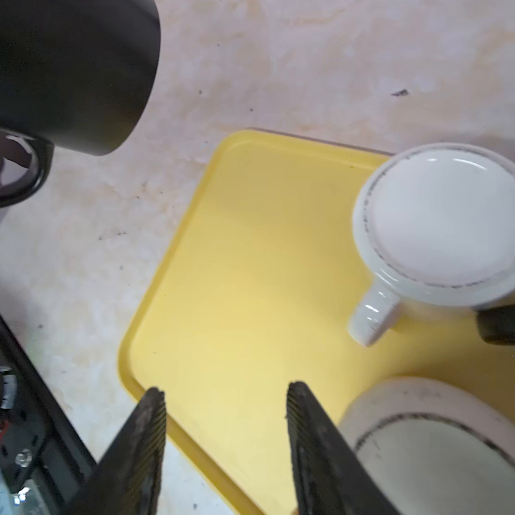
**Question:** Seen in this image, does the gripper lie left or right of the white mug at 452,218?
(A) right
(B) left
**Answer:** B

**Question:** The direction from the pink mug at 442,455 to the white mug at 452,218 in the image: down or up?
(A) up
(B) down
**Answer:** A

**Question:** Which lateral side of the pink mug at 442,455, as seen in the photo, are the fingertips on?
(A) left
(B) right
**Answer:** A

